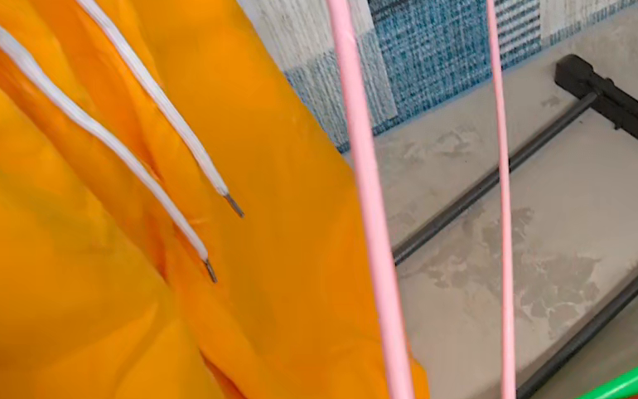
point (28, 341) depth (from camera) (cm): 17
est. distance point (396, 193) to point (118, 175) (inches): 14
